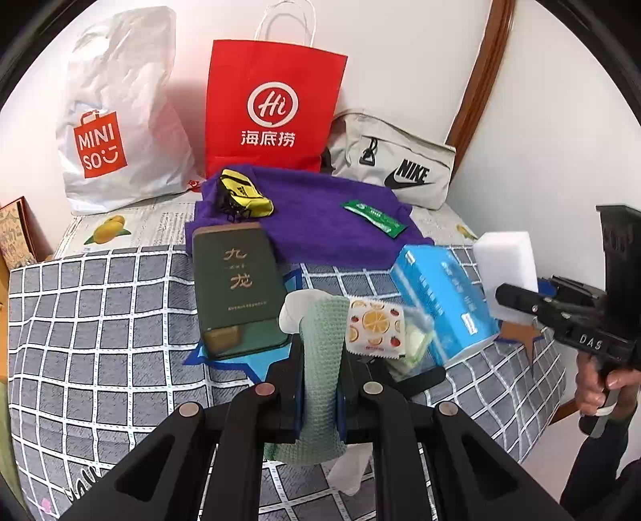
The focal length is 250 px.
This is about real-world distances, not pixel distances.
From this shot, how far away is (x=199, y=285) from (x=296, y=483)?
0.605 feet

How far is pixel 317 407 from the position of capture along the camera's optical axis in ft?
0.269

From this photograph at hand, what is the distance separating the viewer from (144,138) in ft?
0.770

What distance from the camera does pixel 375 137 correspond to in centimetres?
43.6

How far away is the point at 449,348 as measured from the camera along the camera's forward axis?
0.774 ft

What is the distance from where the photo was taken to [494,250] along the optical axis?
0.510ft

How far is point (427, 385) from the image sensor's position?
0.231 meters

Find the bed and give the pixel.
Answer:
(100, 321)

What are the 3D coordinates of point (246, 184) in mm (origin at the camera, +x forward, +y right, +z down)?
(373, -114, -155)

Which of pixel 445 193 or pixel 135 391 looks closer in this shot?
pixel 135 391

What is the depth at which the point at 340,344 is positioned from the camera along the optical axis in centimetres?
8.7

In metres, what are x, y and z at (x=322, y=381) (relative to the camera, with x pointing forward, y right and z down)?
(0.081, 0.002, 0.036)

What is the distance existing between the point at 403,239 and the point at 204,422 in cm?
39.0

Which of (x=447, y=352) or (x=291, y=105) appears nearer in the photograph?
(x=447, y=352)

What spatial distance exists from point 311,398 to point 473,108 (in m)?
0.875

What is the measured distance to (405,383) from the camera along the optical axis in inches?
8.85

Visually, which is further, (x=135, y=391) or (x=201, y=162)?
(x=201, y=162)

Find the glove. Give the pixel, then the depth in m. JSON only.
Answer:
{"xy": [323, 361], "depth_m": 0.082}

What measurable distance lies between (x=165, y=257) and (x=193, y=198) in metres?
0.164
